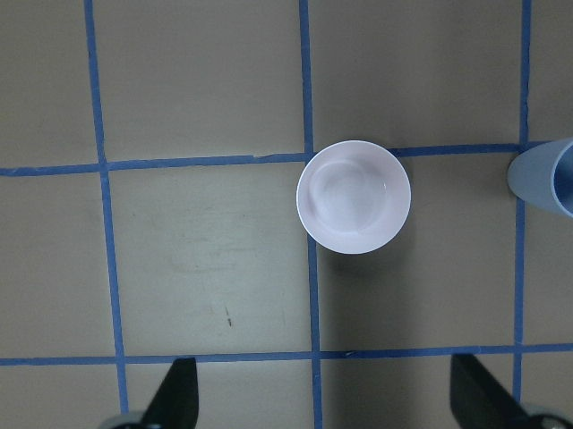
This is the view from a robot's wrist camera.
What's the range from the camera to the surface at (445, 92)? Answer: 0.459m
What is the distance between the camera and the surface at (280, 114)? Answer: 0.467m
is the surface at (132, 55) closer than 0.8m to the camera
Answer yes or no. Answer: Yes
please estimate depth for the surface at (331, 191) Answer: 0.473m
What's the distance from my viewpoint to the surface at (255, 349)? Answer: 0.502m
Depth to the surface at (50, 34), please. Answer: 0.464m
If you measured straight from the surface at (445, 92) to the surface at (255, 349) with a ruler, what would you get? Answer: 0.370m
